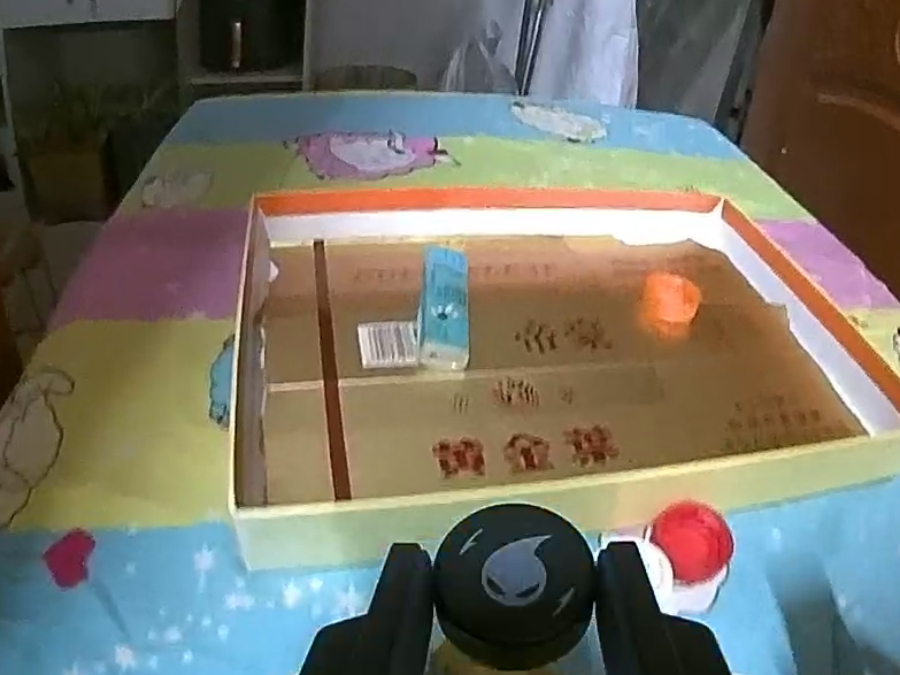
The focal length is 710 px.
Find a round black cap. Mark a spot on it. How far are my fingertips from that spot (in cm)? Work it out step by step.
Where the fingertips would meet: at (516, 564), depth ≈ 13.1 cm
Round black cap: at (515, 575), depth ≈ 12.1 cm
Ahead = object depth - fingertip depth = 12.1 - 13.1 = -1.0 cm
Right of the fingertips ≈ 0.0 cm
Down from the fingertips ≈ -0.1 cm
Distance = sqrt(ahead^2 + right^2 + down^2) = sqrt((-1.0)^2 + 0.0^2 + (-0.1)^2) = 1.0 cm
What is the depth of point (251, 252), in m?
0.33
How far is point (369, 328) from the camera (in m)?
0.32
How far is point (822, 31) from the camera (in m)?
0.92
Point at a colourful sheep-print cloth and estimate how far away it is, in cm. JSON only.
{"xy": [94, 591], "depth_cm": 20.1}
